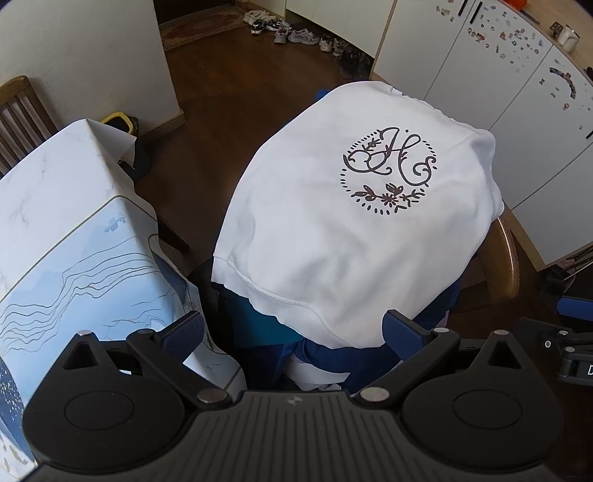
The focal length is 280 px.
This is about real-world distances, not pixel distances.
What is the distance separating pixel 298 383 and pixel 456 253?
1.189 ft

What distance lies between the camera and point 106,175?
0.350 m

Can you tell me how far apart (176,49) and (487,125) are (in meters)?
2.196

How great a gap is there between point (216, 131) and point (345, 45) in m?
1.156

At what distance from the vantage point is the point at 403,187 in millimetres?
343

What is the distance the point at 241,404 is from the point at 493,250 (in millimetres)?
473

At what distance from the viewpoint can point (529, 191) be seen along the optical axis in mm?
1084

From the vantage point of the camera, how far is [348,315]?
0.314 meters

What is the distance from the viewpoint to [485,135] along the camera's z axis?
34.5 cm

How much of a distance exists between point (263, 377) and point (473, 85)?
1569 mm

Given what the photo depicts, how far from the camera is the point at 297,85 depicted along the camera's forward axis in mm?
1513

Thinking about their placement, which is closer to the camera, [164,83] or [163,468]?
[163,468]

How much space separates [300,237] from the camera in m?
0.328

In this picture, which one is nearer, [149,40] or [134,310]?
[134,310]

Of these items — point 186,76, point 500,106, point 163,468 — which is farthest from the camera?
point 186,76

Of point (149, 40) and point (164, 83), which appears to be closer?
point (149, 40)

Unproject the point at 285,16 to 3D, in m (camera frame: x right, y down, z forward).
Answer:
(-0.064, -1.919, 1.714)

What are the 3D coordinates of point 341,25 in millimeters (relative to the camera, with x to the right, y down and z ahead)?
(329, -1530, 1447)

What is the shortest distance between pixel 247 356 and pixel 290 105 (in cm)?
140.2

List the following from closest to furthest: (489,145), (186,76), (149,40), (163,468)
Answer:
(163,468), (489,145), (149,40), (186,76)

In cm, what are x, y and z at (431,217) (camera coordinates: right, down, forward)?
(17.0, -3.8, 31.2)

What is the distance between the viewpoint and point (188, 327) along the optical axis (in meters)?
0.118

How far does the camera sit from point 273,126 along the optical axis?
1.367 meters
